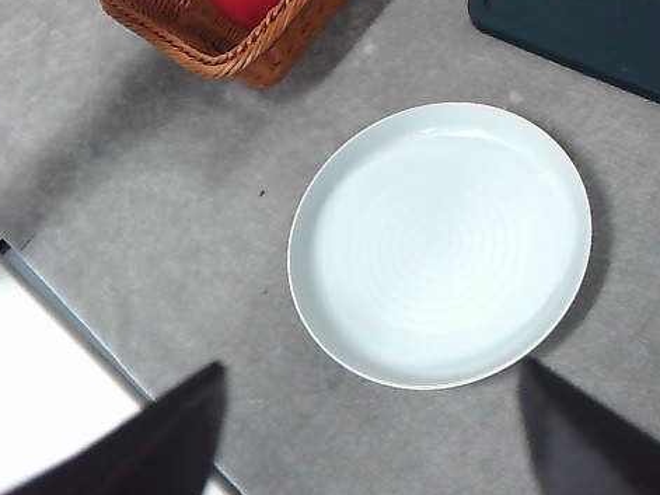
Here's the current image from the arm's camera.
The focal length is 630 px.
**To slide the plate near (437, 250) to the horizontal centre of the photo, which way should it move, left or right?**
Left.

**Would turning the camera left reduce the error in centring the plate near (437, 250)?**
No.

